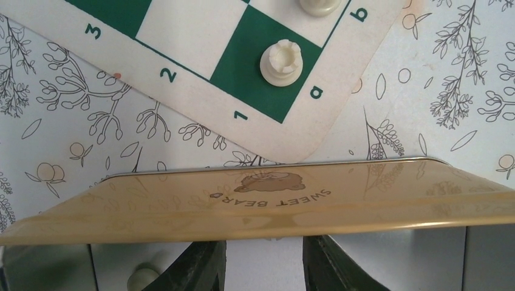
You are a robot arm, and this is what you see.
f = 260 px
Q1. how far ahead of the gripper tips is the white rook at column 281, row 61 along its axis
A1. Roughly 22 mm.

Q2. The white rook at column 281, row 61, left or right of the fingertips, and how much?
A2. 6 mm to the right.

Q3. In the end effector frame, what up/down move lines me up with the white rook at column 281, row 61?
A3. 59 mm up.

